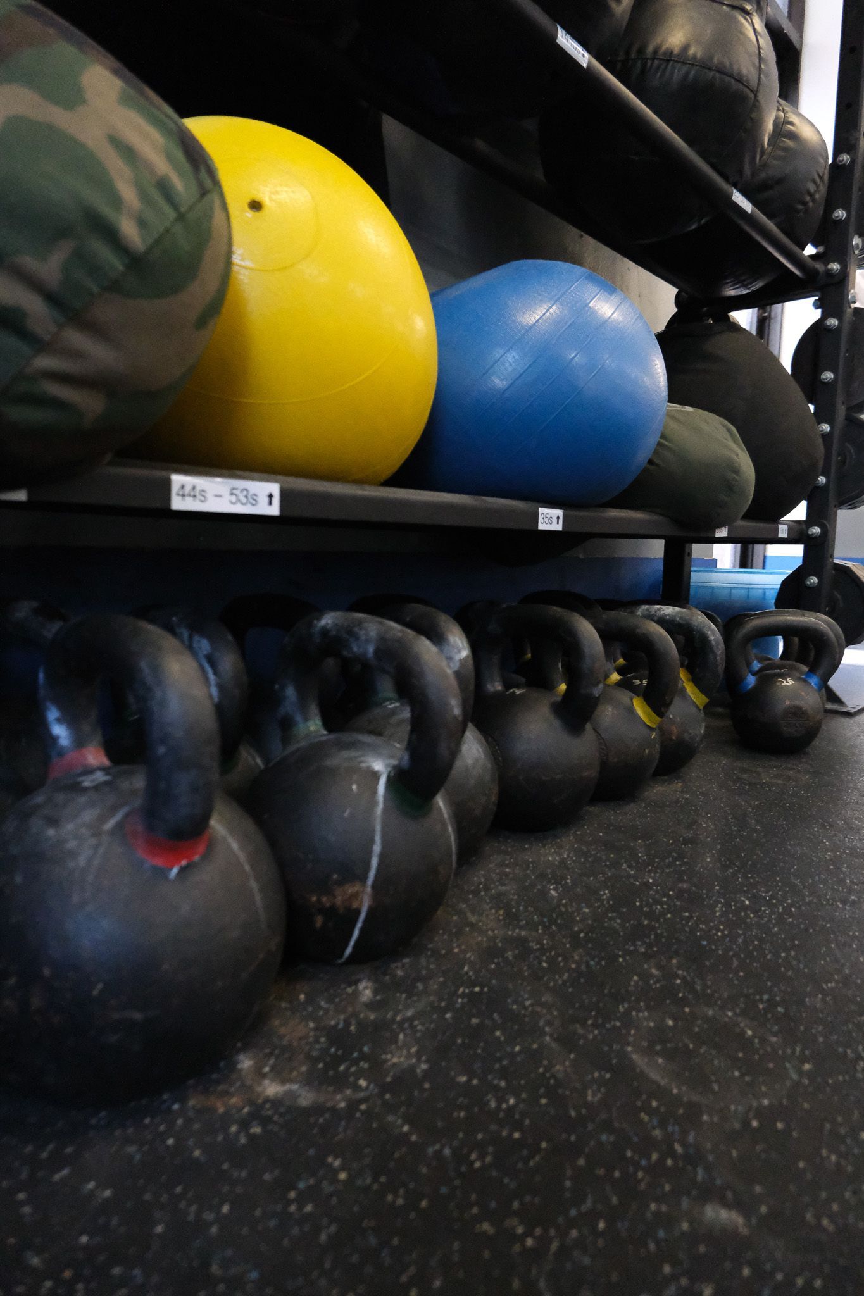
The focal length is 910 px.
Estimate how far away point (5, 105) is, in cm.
58.8
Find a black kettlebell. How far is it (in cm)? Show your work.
Pixel: (360, 793)
Endpoints: (355, 962), (363, 614)
Size in pixels = sqrt((363 - 355)^2 + (962 - 614)^2) = 348 px
Physical size: about 29.9 cm
Distance = focal length * physical size / size in pixels = 910 * 29.9 / 348 = 78.2 cm
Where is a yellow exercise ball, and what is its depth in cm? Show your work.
Pixel: (306, 321)
Endpoints: (298, 135), (311, 474)
Size in pixels = sqrt((311 - 298)^2 + (474 - 135)^2) = 339 px
Physical size: about 32.2 cm
Distance = focal length * physical size / size in pixels = 910 * 32.2 / 339 = 86.4 cm
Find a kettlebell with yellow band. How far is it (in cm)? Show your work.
Pixel: (619, 705)
Endpoints: (617, 612), (631, 796)
Size in pixels = sqrt((631 - 617)^2 + (796 - 612)^2) = 185 px
Physical size: about 24.4 cm
Distance = focal length * physical size / size in pixels = 910 * 24.4 / 185 = 120.0 cm
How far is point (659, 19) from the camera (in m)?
1.265
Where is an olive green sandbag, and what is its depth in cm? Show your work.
Pixel: (694, 473)
Endpoints: (611, 507), (742, 442)
Size in pixels = sqrt((742 - 611)^2 + (507 - 442)^2) = 146 px
Physical size: about 21.7 cm
Distance = focal length * physical size / size in pixels = 910 * 21.7 / 146 = 135.3 cm
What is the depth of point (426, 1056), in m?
0.711
